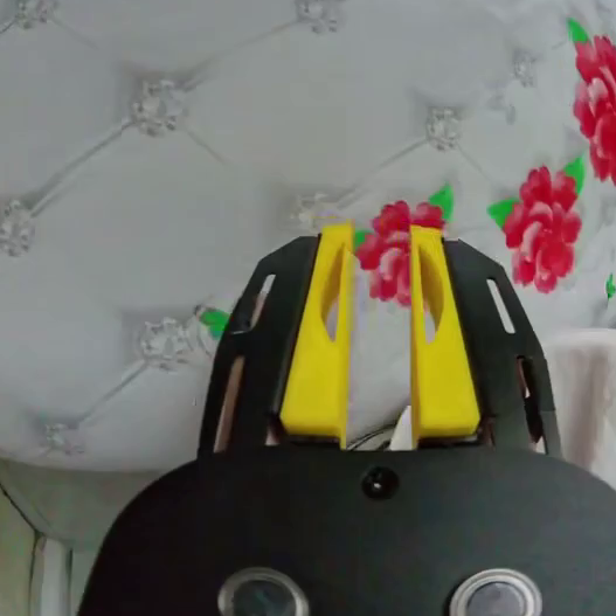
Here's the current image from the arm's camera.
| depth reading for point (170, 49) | 14.3 cm |
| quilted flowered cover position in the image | (208, 102) |
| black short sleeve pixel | Not in the image |
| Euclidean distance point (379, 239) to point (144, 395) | 19.1 cm |
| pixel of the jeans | No jeans visible |
